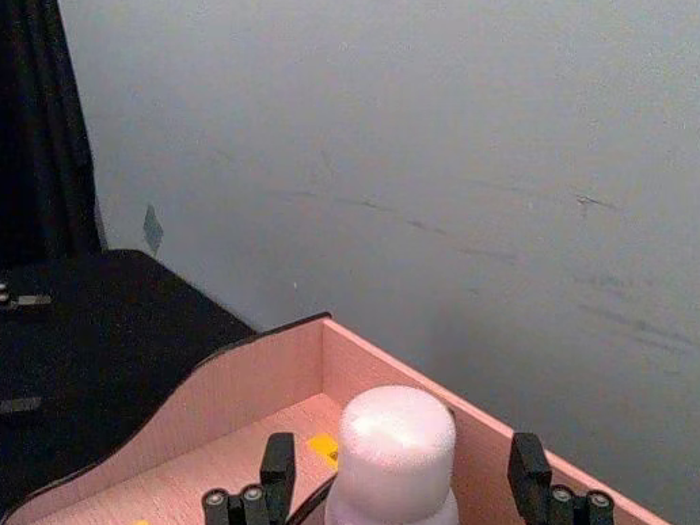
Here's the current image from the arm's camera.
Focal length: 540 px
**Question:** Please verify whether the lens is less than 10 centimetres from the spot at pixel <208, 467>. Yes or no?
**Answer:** no

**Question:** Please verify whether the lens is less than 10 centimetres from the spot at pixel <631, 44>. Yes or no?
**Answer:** no

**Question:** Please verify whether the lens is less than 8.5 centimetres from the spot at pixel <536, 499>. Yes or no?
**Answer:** no

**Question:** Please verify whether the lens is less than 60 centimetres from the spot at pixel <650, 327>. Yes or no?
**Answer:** yes

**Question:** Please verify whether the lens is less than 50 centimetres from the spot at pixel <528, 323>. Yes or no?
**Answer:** yes

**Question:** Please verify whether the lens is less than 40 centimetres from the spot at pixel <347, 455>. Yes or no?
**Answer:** yes

